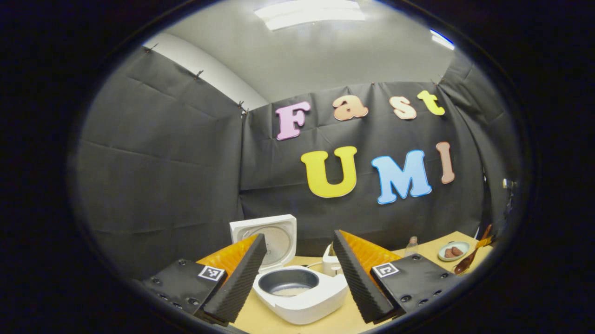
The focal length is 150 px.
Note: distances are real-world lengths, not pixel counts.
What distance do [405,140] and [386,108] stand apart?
1.028 feet

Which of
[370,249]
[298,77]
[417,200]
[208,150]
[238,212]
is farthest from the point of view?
[298,77]

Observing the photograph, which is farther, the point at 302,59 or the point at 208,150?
the point at 302,59

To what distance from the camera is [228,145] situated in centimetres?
112.5

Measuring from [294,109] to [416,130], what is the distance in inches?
38.49

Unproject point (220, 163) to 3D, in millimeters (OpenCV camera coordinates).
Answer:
(-580, -44, 994)

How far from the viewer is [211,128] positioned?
939 millimetres

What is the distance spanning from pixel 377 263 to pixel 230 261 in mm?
108

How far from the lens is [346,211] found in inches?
32.35

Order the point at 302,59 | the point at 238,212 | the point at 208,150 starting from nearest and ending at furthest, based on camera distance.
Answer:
the point at 208,150, the point at 238,212, the point at 302,59

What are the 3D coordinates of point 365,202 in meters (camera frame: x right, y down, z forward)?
(0.395, 0.226, 0.788)

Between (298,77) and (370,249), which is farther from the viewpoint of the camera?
(298,77)

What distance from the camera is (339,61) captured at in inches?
73.46

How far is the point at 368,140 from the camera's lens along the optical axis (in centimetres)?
86.6

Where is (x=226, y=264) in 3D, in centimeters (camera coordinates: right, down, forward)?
(-5.2, 8.0, 7.7)

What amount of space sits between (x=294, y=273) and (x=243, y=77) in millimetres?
3414

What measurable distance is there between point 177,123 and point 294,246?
0.98 metres

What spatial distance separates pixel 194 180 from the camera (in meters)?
0.74

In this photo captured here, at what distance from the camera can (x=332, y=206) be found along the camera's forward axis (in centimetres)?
86.0

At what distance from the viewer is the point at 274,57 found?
74.11 inches

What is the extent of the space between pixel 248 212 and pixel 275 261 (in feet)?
2.04

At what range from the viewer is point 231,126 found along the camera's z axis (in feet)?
3.93

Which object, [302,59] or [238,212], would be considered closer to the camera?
[238,212]
